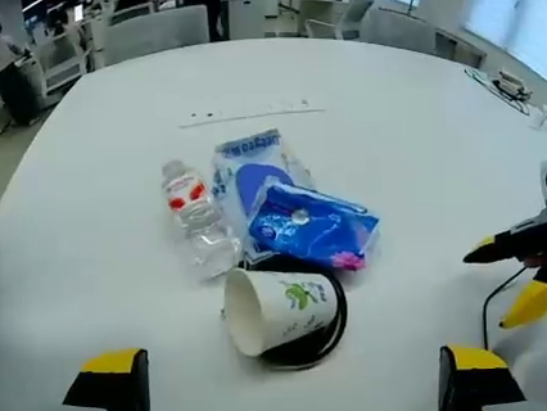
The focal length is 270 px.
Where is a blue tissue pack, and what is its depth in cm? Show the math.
Pixel: (302, 222)
Edges: (253, 208), (369, 245)
Apparent size = √((369 - 253)² + (245 - 208)²) = 122 px
Physical size ≈ 13.4 cm
Distance = focal length · physical size / apparent size = 270 · 13.4 / 122 = 29.7 cm
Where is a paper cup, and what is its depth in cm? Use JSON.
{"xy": [274, 308], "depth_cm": 18.9}
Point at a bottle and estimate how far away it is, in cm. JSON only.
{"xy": [213, 244], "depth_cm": 27.1}
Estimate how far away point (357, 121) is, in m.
0.498
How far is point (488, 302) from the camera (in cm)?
28.9
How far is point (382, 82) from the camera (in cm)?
64.9
